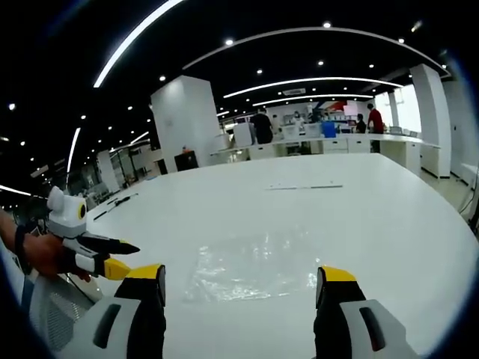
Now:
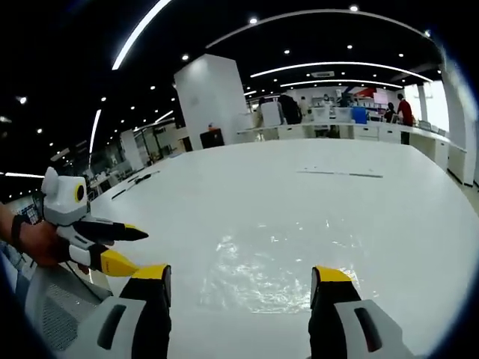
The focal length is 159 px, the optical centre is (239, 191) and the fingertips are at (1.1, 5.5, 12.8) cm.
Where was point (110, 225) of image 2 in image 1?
[107, 240]
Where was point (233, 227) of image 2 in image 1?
[209, 239]
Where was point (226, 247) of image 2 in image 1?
[203, 254]
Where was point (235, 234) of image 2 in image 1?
[212, 244]
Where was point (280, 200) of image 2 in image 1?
[251, 215]
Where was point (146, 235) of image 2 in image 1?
[138, 250]
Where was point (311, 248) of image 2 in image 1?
[279, 253]
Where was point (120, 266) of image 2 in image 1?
[120, 271]
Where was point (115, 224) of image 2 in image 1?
[111, 240]
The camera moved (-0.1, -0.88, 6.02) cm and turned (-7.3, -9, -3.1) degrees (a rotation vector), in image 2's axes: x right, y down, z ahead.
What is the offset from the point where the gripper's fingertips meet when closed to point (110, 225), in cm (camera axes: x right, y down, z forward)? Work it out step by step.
Match in image 1: (107, 240)
Lens distortion: too large to triangulate
Depth ≈ 20.7 cm
Right of the camera ≈ -22.9 cm
Down from the camera ≈ 6.0 cm
Offset = (right, down, depth) - fingertips = (-22.9, 6.0, 20.7) - (1.1, 5.5, 12.8) = (-24.0, 0.5, 7.9) cm
Would the fingertips close on that exact spot? no
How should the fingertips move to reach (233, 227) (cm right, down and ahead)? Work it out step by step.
Match in image 1: (209, 239)
Lens distortion: too large to triangulate
Depth ≈ 32.1 cm
Right of the camera ≈ -1.4 cm
Down from the camera ≈ 7.4 cm
Offset = (right, down, depth) - fingertips = (-1.4, 7.4, 32.1) - (1.1, 5.5, 12.8) = (-2.5, 1.9, 19.3) cm
Would the fingertips close on that exact spot? no
